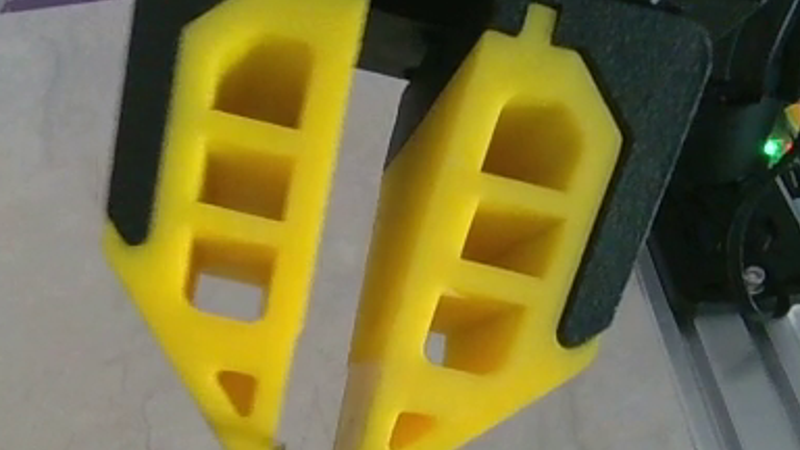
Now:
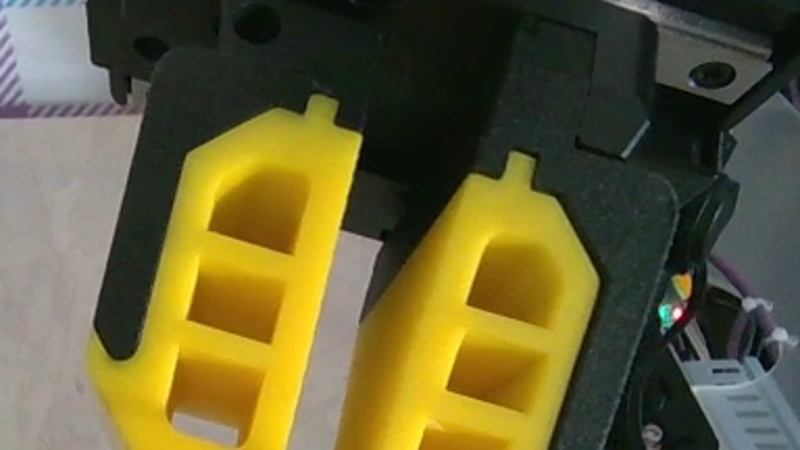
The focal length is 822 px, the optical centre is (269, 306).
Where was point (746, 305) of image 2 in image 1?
out of view
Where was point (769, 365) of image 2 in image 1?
out of view
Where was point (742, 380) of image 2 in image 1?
out of view
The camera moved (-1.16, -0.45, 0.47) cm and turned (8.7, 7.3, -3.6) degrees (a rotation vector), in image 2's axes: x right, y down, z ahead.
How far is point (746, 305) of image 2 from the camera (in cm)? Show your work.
Match in image 1: out of view, so can't triangulate
Estimated depth ≈ 47.4 cm
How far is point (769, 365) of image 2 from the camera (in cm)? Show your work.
Match in image 1: out of view, so can't triangulate
Estimated depth ≈ 44.7 cm
